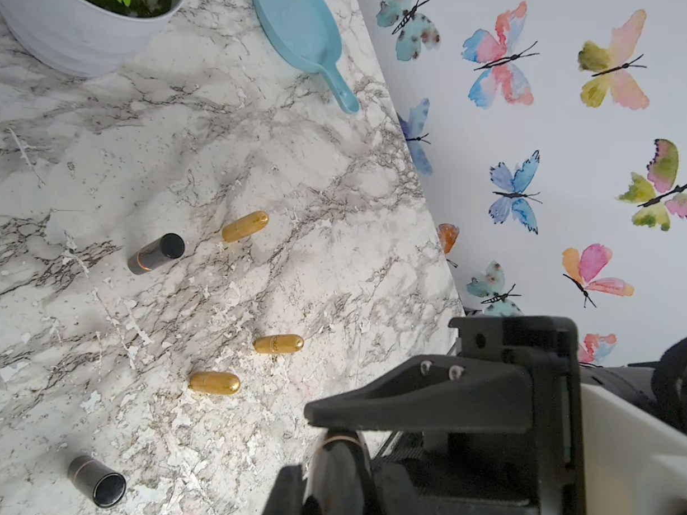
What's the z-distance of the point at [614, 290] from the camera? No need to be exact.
68 cm
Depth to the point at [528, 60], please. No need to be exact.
64 cm
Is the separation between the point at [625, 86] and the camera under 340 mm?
No
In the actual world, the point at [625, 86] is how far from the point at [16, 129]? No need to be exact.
75 cm
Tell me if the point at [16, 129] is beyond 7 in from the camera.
Yes
